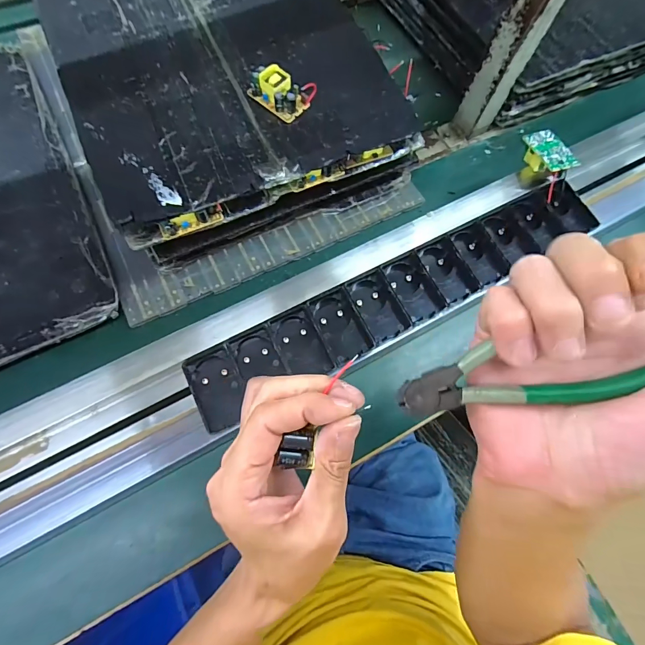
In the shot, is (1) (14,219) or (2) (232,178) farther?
(1) (14,219)

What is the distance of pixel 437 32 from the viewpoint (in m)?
0.530

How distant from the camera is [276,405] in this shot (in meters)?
0.189

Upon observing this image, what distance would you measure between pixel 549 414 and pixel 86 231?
1.622ft

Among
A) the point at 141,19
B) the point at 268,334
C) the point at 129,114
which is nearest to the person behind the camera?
the point at 268,334

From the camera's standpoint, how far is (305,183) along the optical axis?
15.44 inches

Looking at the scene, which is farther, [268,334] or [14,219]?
[14,219]

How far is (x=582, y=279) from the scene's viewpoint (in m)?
0.151

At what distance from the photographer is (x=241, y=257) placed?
432mm

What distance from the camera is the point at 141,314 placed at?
40.6cm

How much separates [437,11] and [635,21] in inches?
11.00

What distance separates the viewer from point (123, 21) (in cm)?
42.3

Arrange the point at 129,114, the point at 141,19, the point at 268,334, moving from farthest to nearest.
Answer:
the point at 141,19 → the point at 129,114 → the point at 268,334

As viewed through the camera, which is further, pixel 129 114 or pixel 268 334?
pixel 129 114

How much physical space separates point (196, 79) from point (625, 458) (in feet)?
1.627

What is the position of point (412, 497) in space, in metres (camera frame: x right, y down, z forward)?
(0.118, 0.230, 0.463)

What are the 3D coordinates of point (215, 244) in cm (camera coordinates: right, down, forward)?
(-12.5, -9.1, 41.4)

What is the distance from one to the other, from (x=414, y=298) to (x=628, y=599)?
1.694ft

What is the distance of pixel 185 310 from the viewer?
420mm

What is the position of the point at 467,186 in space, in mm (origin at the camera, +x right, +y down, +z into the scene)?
(203, -190, 495)

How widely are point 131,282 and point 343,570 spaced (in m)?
0.415

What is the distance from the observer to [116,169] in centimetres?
35.5

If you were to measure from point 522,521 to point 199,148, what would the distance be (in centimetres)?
41.8
